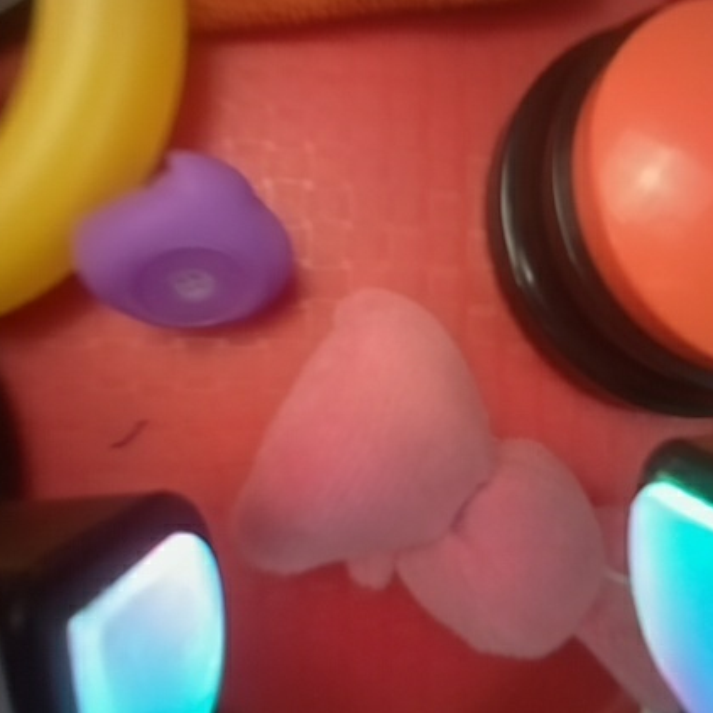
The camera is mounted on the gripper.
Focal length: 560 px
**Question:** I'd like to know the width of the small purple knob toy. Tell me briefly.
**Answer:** 0.03 m

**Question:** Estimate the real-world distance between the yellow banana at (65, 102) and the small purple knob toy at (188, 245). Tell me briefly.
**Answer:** That's roughly 0.03 m.

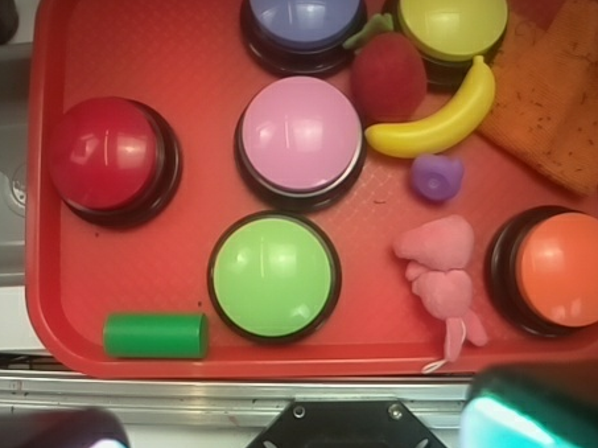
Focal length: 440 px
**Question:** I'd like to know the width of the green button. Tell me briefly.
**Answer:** 0.08 m

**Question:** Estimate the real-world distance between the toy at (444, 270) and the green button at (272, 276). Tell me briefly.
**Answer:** That's roughly 0.10 m.

